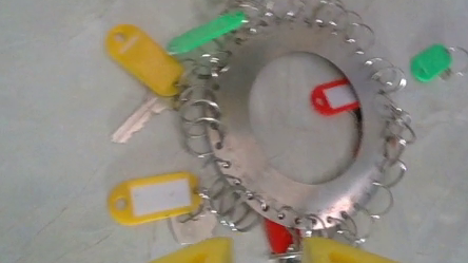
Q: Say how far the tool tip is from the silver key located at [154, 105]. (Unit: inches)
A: 5.9
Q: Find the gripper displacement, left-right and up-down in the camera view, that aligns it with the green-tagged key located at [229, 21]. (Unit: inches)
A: left 0.8 / up 0.3
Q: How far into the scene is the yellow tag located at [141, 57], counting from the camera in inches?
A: 8.8
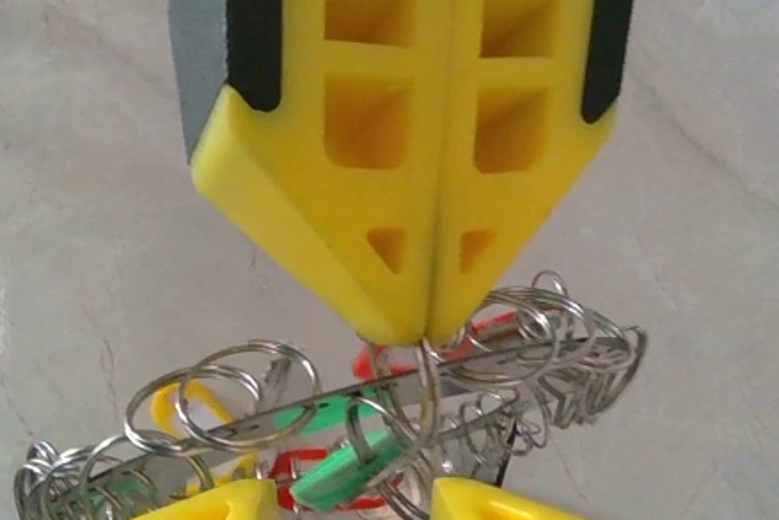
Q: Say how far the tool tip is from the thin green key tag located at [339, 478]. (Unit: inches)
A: 1.1
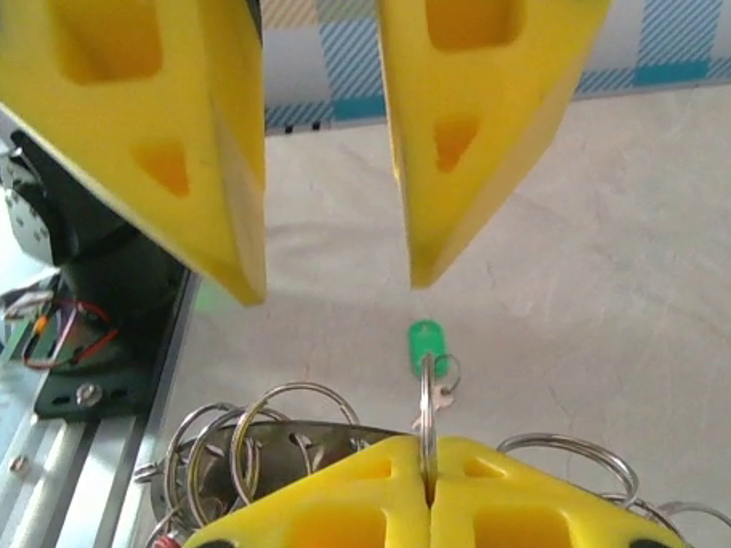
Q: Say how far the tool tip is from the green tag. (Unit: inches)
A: 12.2
